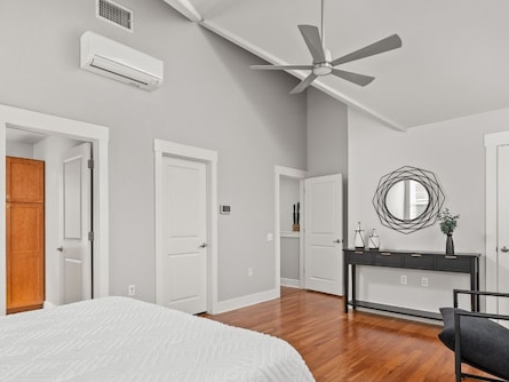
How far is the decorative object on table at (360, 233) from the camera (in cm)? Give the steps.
Opposite edges: (359, 221), (359, 249)
True size ≈ 37.3 cm
Size in pixels = 249 − 221 = 28 px
Focal length ≈ 350 px
Distance from the camera = focal length × true size ÷ size in pixels = 350 × 37.3 ÷ 28 = 466.2 cm
